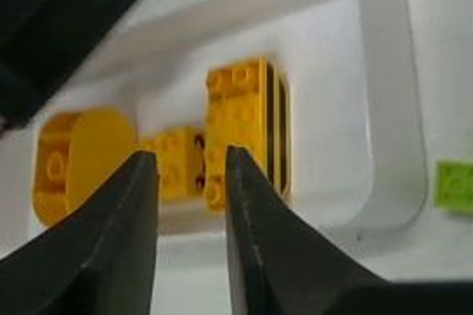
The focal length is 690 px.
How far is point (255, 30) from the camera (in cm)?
31.4
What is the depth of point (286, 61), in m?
0.298
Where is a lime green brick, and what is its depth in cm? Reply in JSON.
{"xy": [463, 184], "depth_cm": 22.3}
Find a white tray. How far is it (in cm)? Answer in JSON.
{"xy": [324, 11], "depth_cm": 28.9}
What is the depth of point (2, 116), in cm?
21.2
